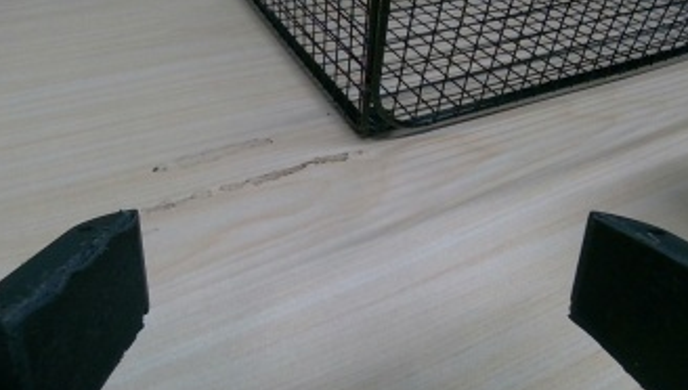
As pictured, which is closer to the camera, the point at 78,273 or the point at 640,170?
the point at 78,273

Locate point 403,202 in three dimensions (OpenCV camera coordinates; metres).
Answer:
(0.026, 0.003, 0.201)

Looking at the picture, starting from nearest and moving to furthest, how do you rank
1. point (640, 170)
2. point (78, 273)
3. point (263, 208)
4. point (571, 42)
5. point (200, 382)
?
point (78, 273), point (200, 382), point (263, 208), point (640, 170), point (571, 42)

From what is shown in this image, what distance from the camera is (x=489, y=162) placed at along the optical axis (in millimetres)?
224

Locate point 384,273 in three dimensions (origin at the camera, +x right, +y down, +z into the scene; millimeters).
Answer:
(15, 30, 173)

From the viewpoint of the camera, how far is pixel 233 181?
0.204 metres

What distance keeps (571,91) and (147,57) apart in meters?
0.257

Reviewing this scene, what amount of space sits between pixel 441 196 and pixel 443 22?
0.175 metres

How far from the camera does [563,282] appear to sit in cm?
17.5

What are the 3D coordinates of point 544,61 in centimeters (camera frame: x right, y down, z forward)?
(12.6, -8.4, 29.3)

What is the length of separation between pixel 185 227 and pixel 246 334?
56mm

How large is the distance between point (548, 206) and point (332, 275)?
0.103 metres

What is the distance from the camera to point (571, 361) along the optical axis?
0.152 m

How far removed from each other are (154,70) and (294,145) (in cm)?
11.1

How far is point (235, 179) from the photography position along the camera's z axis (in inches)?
8.07

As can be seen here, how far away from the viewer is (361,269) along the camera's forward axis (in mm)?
173

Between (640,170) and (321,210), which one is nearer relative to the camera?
(321,210)

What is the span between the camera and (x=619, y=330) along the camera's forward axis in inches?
3.25

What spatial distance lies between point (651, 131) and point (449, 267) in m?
0.157

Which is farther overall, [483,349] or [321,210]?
[321,210]

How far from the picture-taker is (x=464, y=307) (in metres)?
0.165

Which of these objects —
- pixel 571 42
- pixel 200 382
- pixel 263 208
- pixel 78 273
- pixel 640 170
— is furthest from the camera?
pixel 571 42

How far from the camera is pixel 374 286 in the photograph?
168 mm
